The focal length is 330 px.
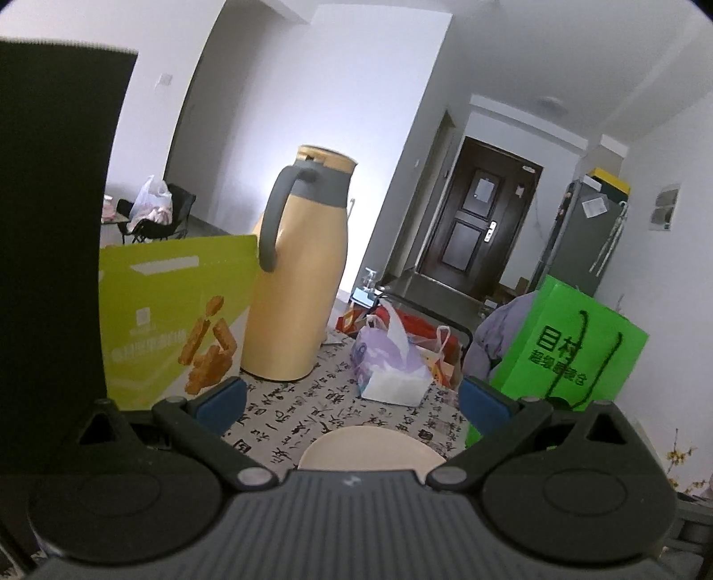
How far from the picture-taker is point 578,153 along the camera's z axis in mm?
3643

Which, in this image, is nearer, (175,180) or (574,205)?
(574,205)

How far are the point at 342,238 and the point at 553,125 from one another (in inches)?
186.79

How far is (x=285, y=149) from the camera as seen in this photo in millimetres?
2985

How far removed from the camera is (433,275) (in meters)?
4.950

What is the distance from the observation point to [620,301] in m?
1.953

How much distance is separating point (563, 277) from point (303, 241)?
9.854 ft

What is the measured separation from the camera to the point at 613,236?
2335 millimetres

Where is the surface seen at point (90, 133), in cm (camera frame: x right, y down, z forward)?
(-12.4, -7.7, 10.6)

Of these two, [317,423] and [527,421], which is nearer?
[527,421]

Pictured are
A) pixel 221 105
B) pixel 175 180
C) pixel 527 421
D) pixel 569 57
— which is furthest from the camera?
pixel 175 180

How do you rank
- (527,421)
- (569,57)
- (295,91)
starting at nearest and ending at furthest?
1. (527,421)
2. (569,57)
3. (295,91)

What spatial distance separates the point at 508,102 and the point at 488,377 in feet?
13.933

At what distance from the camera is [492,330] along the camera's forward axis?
3.581 ft

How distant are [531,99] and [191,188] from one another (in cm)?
438.9

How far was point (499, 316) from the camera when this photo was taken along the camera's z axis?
109.9cm

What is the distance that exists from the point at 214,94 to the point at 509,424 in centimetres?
437.0

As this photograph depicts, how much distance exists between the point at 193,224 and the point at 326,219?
3.712m

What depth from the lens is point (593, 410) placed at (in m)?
0.074

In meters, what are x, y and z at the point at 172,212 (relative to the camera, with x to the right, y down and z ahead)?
(-1.240, -0.579, 1.994)

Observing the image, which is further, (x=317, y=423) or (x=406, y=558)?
(x=317, y=423)

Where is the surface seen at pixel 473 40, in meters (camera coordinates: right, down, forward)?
(1.180, -2.523, 2.394)

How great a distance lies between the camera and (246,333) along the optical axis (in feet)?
1.455
